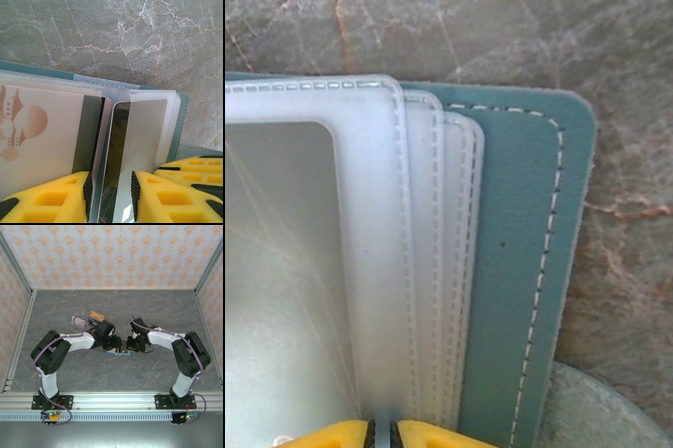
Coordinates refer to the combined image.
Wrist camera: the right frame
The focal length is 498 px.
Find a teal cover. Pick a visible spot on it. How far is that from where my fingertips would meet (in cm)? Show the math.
Where the fingertips would meet: pixel (385, 441), depth ≈ 9.3 cm
Teal cover: pixel (518, 235), depth ≈ 7.2 cm
Forward = object depth - fingertip depth = 7.2 - 9.3 = -2.1 cm
Right of the fingertips ≈ 1.9 cm
Down from the fingertips ≈ -3.8 cm
Straight-line distance = sqrt(forward^2 + right^2 + down^2) = sqrt((-2.1)^2 + 1.9^2 + (-3.8)^2) = 4.7 cm
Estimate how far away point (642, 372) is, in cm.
7.6
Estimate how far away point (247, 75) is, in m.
0.08
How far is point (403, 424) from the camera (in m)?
0.09
